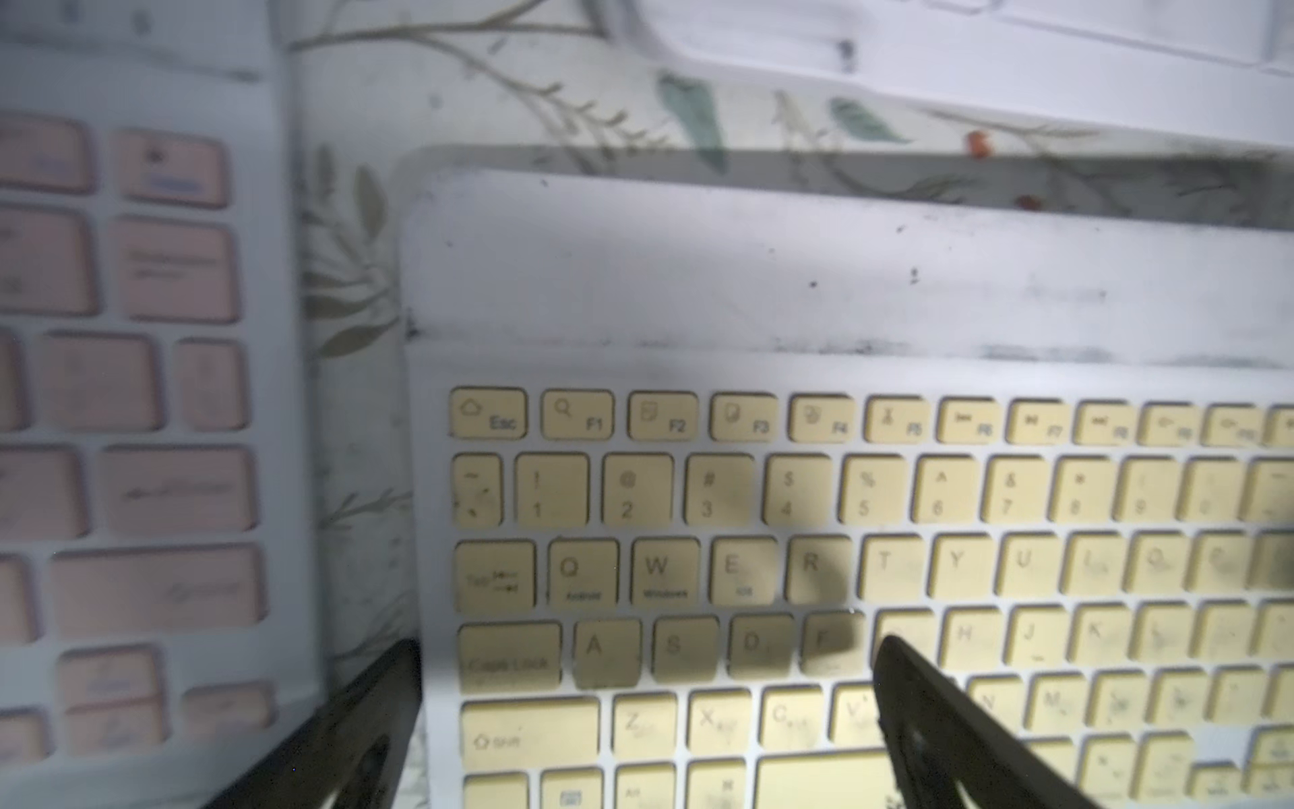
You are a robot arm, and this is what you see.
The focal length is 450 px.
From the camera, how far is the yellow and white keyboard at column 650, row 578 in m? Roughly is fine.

Approximately 0.09 m.

